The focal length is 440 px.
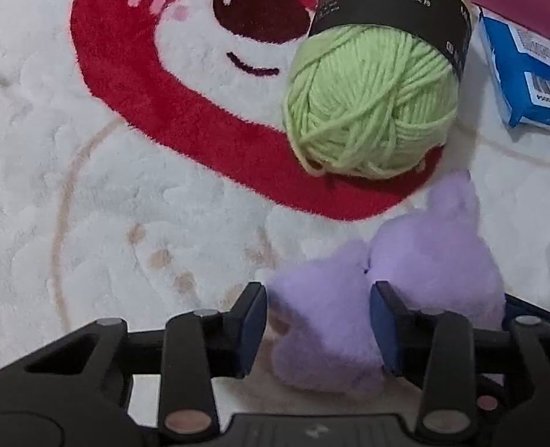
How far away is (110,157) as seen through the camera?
0.187m

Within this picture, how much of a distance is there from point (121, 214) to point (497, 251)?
17.8 cm

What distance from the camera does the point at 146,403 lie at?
0.521 ft

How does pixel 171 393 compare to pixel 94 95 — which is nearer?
pixel 171 393

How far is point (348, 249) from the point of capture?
173mm

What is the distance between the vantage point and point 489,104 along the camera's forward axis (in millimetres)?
224

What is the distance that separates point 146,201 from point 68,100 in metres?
0.069

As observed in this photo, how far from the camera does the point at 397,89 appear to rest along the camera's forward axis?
0.485 feet

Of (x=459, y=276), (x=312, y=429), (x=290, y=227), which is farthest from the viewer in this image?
(x=290, y=227)

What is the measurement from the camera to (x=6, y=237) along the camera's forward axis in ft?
0.565

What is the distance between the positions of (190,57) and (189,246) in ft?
0.314

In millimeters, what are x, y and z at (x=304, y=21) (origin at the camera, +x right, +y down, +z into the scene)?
(14, -107, 218)

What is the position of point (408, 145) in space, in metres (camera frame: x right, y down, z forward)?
(0.051, -0.030, 0.163)

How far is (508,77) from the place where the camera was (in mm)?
203

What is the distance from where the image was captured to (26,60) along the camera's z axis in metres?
0.197

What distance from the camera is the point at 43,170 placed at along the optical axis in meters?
0.182

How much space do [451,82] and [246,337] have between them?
0.123 metres

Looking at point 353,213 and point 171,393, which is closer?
point 171,393

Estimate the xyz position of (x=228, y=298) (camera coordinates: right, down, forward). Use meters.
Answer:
(-0.019, 0.030, 0.177)

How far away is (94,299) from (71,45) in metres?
0.132

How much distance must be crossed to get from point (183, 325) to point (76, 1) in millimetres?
207

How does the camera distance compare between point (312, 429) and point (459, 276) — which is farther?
point (459, 276)

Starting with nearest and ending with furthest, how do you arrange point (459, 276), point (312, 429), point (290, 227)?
point (312, 429) → point (459, 276) → point (290, 227)
